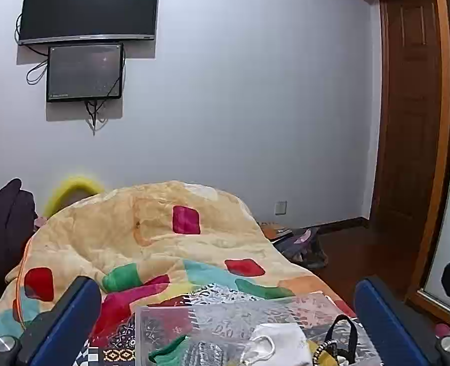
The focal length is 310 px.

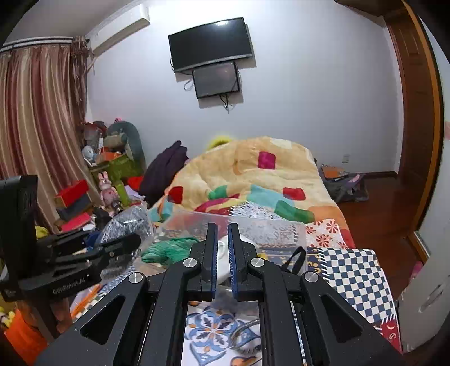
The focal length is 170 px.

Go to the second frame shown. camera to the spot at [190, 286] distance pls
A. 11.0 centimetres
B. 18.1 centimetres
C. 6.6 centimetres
C
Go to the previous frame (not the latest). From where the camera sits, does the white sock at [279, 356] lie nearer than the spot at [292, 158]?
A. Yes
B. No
A
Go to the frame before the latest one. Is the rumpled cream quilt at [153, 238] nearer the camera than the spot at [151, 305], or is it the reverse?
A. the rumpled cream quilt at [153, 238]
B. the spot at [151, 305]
B
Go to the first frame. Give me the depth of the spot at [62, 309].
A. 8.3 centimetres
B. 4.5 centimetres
A
